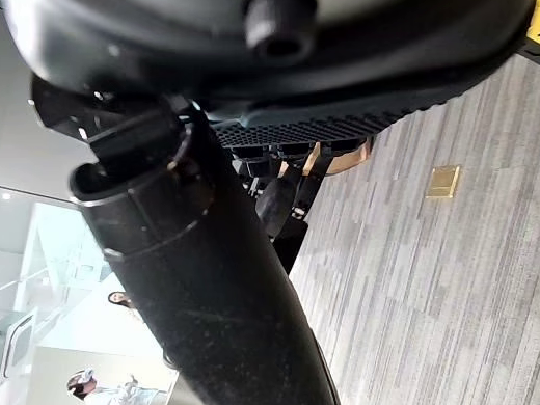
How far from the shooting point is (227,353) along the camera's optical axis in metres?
0.073

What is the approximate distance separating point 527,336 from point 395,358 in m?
0.478

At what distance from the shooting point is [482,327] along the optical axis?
2.824ft

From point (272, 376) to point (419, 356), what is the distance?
1179 millimetres

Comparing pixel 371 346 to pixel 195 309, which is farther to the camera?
pixel 371 346

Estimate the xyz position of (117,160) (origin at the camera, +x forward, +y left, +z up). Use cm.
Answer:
(5.8, 2.8, 0.8)

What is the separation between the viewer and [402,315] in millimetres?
1143

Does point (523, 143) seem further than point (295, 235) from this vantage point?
Yes

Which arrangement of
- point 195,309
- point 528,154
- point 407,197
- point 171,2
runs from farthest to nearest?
point 407,197, point 528,154, point 195,309, point 171,2

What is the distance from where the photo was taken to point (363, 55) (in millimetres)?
52

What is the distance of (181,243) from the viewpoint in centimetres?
6.1

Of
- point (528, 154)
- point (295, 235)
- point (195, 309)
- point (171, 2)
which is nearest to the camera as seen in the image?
point (171, 2)

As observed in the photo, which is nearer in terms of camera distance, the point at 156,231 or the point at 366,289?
the point at 156,231

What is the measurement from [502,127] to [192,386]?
1.145 m

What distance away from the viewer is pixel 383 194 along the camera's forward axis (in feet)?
4.656

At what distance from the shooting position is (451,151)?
1108 mm

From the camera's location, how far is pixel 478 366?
844mm

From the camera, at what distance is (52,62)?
53 mm

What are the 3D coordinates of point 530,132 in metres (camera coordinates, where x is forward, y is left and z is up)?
(0.871, -0.691, 0.184)

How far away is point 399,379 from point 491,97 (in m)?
0.977

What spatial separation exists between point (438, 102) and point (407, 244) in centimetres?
125.4

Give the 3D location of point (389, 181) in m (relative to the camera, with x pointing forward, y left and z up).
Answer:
(1.400, -0.524, 0.091)

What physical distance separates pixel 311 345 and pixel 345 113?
2.39 inches
